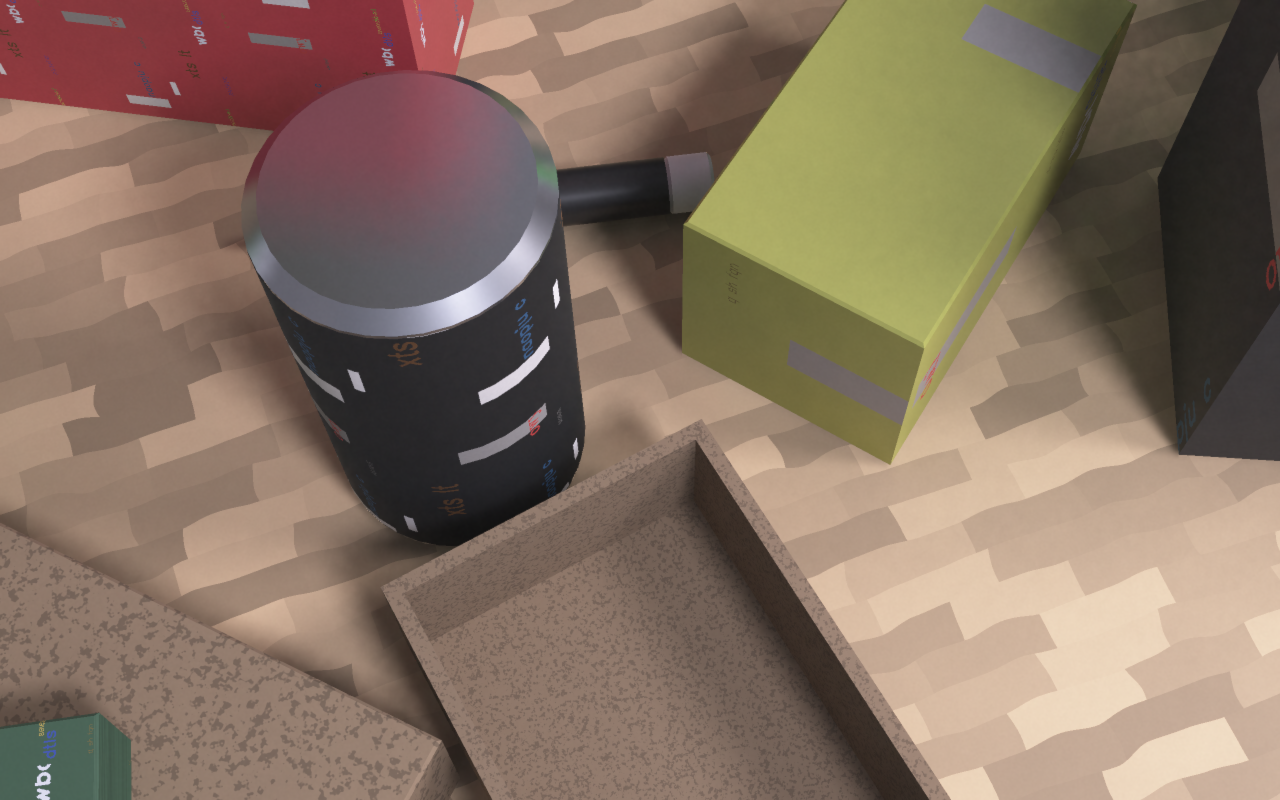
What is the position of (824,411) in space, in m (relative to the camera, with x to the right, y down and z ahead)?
(0.049, 0.003, 0.431)

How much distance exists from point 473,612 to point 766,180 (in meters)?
0.131

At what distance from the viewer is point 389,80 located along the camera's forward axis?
34.5 cm

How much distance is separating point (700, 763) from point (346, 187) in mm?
166

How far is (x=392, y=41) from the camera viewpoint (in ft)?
1.444

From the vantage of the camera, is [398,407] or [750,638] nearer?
[398,407]

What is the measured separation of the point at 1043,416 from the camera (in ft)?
1.449

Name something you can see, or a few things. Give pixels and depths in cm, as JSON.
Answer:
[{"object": "can", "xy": [424, 296], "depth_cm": 32.1}]

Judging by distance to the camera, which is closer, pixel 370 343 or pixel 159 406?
pixel 370 343

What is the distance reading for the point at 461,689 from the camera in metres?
0.407

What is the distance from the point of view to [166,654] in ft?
1.235

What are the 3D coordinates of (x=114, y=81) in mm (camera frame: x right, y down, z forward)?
(-155, -94, 478)

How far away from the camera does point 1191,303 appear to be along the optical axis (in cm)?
43.2

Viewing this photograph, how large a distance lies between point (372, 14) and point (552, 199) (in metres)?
0.127

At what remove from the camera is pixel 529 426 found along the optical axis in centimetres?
37.9

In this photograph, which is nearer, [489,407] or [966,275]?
[489,407]

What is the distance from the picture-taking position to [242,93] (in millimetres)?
473

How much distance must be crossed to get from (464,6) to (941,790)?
10.89 inches
